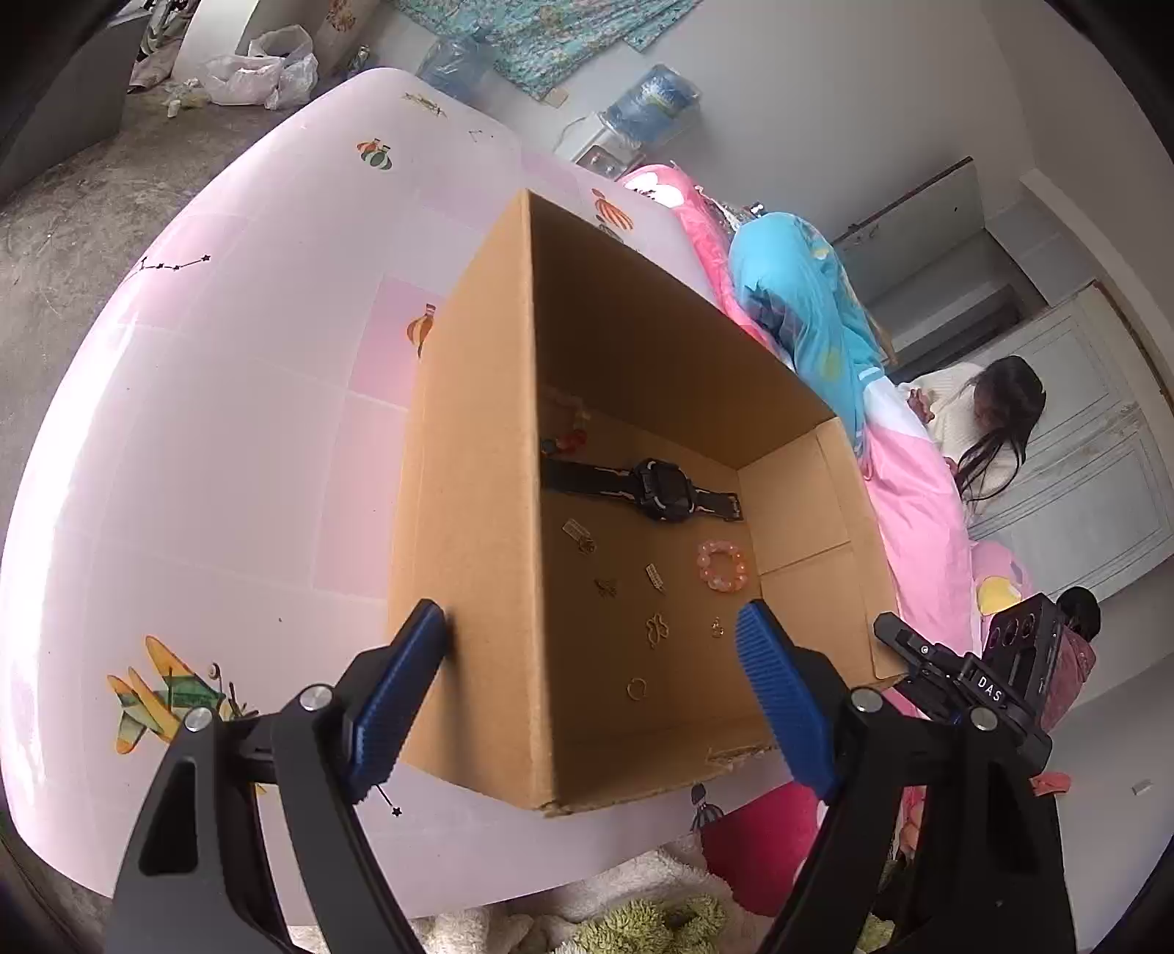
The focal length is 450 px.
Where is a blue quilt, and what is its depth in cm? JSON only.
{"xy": [808, 309], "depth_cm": 51.5}
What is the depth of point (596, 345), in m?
0.226
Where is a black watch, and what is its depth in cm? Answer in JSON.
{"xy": [654, 490], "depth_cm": 26.4}
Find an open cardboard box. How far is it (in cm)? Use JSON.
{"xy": [470, 514], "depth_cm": 11.9}
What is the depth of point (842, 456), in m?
0.290
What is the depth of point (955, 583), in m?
0.483
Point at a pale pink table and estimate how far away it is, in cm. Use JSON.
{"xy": [221, 441], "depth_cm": 13.9}
